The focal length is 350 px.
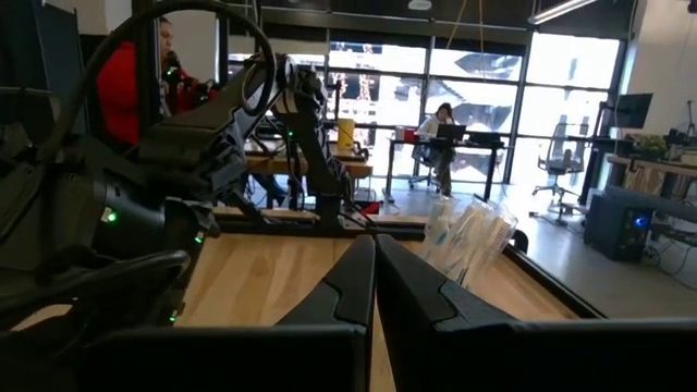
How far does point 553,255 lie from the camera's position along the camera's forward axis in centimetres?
285.2

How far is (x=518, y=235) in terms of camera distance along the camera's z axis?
745 millimetres

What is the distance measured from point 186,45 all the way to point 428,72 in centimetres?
263.7

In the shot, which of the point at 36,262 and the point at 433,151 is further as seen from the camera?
the point at 433,151

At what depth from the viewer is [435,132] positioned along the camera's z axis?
148.61 inches

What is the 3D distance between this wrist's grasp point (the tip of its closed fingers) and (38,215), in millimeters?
179

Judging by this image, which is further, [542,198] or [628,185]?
[542,198]

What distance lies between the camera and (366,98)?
169.17 inches

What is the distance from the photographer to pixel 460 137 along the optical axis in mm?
3777

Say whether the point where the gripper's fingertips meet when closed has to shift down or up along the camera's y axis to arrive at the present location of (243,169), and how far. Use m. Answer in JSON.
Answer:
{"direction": "up", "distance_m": 0.038}

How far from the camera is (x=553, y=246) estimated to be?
3.048m

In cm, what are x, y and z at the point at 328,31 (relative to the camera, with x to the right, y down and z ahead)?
(-20.3, -181.7, 397.3)

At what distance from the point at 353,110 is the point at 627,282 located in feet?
10.245

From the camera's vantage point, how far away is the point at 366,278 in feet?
0.246

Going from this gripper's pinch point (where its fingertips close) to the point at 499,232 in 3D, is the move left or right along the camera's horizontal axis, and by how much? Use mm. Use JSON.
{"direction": "right", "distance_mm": 132}

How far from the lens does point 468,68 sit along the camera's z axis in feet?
13.685

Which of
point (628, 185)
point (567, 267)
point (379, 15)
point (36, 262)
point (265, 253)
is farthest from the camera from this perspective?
point (379, 15)

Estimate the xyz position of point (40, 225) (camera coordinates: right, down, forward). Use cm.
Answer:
(-15.2, 1.7, 17.4)

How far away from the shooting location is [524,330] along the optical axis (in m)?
0.037

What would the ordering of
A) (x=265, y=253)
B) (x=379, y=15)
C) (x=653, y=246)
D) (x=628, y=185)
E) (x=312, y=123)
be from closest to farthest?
1. (x=312, y=123)
2. (x=265, y=253)
3. (x=653, y=246)
4. (x=628, y=185)
5. (x=379, y=15)

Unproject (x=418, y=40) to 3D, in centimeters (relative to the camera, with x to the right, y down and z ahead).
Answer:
(84.2, -176.3, 410.1)

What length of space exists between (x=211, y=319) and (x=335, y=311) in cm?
43.5

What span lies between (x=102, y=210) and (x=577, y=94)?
493.8cm

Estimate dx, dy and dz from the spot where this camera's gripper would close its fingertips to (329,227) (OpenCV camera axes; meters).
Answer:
(-0.046, 0.055, 0.642)

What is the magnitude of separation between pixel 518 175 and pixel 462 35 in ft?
5.924

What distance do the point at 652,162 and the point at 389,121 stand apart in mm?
2567

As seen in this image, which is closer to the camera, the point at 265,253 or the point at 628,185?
the point at 265,253
